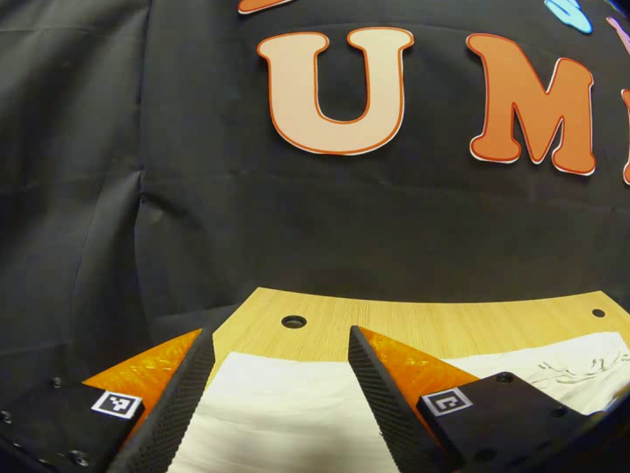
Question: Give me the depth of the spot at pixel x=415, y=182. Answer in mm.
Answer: 536 mm

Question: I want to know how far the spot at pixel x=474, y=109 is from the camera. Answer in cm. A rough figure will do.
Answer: 44 cm

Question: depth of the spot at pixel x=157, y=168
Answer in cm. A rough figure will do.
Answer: 56 cm

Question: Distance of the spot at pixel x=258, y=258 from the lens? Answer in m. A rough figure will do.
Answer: 0.67 m

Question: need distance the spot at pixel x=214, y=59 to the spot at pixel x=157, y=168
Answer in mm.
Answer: 322 mm

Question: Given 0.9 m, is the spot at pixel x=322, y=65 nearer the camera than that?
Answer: yes

